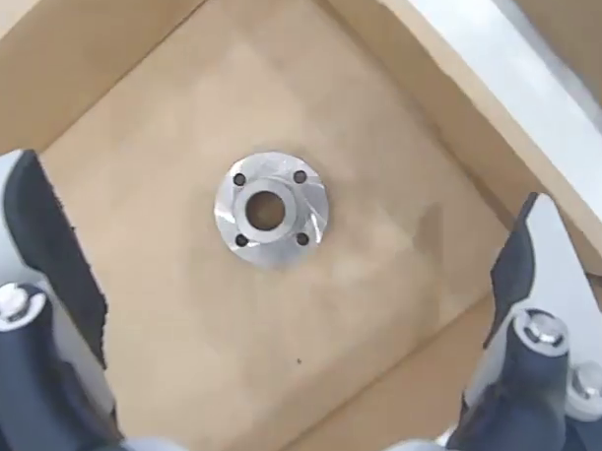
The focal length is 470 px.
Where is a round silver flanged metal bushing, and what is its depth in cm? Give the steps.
Pixel: (271, 210)
Endpoints: (245, 157), (296, 259)
Size in the image = sqrt((296 - 245)^2 + (259 - 157)^2) = 114 px
Physical size: about 5.6 cm
Distance = focal length * physical size / size in the image = 470 * 5.6 / 114 = 23.1 cm
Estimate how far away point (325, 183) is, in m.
0.232
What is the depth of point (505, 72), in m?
0.222
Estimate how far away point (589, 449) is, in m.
0.072
